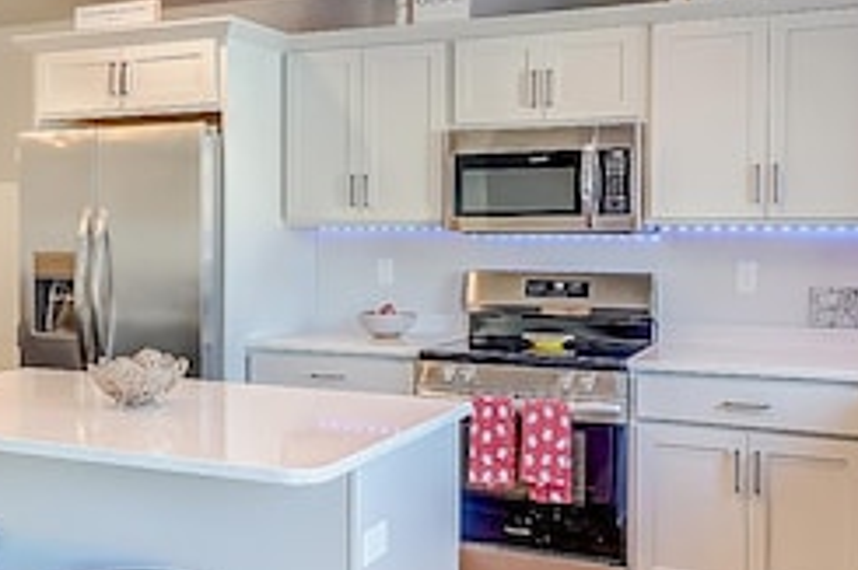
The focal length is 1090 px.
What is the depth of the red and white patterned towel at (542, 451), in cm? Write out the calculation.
Edge pixels: (545, 398), (545, 503)
Real span ≈ 36.1 cm
Apparent span = 503 − 398 = 105 px
Depth = focal length × real span / apparent span = 1090 × 36.1 / 105 = 374.8 cm
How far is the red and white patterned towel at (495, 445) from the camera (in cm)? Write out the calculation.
Edge pixels: (495, 395), (492, 494)
Real span ≈ 34.8 cm
Apparent span = √((495 − 492)² + (494 − 395)²) = 99 px
Depth = focal length × real span / apparent span = 1090 × 34.8 / 99 = 383.2 cm
